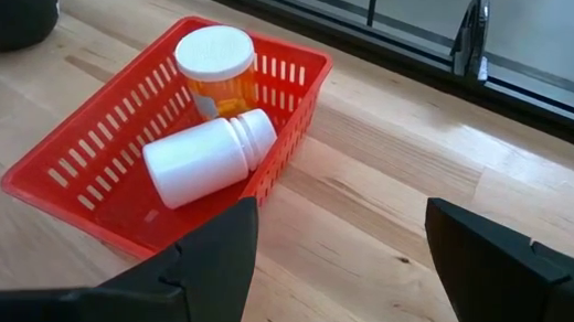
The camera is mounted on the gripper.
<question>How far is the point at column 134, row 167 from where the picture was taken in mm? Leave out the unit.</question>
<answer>239</answer>
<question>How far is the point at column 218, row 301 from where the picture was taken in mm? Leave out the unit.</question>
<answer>75</answer>
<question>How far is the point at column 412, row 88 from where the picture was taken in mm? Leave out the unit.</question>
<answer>279</answer>
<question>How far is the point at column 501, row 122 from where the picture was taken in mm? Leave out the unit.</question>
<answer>255</answer>
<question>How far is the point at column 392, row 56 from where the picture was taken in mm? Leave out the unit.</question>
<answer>284</answer>
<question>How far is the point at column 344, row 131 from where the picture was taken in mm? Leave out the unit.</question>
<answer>258</answer>
